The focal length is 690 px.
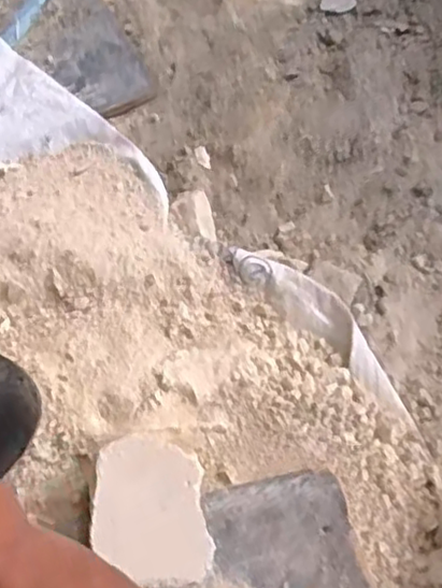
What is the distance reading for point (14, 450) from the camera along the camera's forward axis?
18.99 inches

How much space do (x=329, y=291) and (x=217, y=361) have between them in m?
0.120

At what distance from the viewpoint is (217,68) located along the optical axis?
2.495 ft

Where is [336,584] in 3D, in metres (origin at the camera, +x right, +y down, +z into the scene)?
(0.071, 0.188, 0.499)

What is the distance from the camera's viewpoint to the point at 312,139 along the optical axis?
2.380 ft

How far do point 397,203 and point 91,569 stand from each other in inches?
17.84

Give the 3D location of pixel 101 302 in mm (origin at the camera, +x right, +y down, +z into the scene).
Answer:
(-102, 7, 584)

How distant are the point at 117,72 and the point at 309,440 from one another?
42.9 centimetres

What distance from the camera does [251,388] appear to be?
551mm

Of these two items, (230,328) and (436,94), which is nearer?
(230,328)

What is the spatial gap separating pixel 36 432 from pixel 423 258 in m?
0.383

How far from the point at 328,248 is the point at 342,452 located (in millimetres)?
188

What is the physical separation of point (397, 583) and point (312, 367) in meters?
0.156

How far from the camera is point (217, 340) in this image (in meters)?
0.579

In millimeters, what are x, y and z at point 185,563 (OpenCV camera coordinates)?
(-25, 167, 459)

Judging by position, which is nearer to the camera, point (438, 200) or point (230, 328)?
point (230, 328)

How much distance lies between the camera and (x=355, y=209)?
69.3 cm

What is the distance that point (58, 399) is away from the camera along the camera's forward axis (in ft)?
1.674

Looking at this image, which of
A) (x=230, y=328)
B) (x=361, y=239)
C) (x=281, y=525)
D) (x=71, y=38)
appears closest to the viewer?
(x=281, y=525)

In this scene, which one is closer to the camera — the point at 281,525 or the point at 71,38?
the point at 281,525

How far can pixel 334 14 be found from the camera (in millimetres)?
804

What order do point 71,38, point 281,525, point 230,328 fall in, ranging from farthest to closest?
point 71,38
point 230,328
point 281,525

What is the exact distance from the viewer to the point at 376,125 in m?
0.734
